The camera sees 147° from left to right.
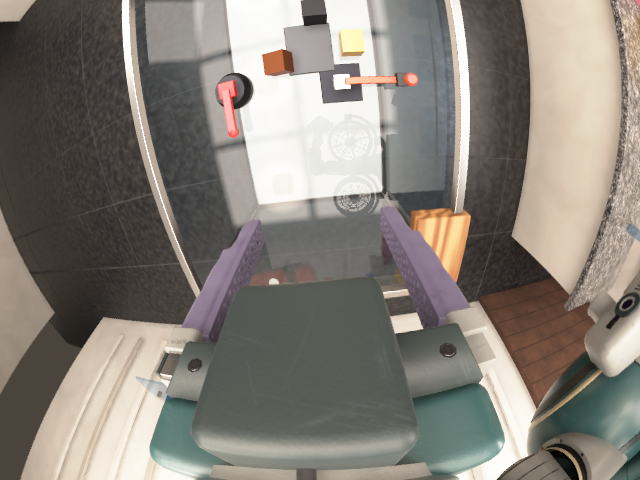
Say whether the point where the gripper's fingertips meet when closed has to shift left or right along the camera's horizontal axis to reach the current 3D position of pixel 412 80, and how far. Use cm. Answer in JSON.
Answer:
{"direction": "right", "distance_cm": 18.7}

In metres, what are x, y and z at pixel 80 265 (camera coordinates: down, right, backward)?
(0.282, -2.649, -1.837)

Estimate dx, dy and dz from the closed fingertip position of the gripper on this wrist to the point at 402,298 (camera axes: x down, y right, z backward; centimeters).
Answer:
(49.7, 68.5, -178.5)

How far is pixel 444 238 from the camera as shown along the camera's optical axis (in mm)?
607

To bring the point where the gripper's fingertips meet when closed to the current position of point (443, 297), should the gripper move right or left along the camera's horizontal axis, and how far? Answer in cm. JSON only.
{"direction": "right", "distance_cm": 4.5}

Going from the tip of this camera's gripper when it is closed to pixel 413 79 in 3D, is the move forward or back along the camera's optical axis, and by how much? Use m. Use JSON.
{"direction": "forward", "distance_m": 0.239}

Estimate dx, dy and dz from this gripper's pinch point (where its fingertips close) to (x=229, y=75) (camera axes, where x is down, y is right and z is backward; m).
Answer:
(-0.350, -0.199, -0.271)

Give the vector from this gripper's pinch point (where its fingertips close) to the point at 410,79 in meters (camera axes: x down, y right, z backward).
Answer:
(-0.314, 0.182, -0.240)

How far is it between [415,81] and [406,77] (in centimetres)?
2.0

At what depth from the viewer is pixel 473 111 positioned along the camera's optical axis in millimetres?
1206

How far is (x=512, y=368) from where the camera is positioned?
4.356 ft

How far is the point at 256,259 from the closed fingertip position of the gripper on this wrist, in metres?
0.05

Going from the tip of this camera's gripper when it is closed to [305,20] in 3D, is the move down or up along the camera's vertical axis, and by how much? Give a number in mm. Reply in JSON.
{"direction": "up", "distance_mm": 443}

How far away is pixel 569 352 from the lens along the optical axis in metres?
1.16

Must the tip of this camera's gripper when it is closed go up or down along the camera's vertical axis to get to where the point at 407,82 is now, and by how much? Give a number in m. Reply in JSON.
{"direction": "up", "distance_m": 0.309}

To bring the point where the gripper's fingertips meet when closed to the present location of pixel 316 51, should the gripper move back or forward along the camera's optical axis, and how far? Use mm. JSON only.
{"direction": "forward", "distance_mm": 261}

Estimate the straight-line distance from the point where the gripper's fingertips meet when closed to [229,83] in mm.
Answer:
442

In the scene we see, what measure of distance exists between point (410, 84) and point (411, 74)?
2.2cm

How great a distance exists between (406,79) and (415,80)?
0.02m

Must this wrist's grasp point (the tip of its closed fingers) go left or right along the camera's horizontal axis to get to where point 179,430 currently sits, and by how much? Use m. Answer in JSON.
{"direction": "left", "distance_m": 0.033}
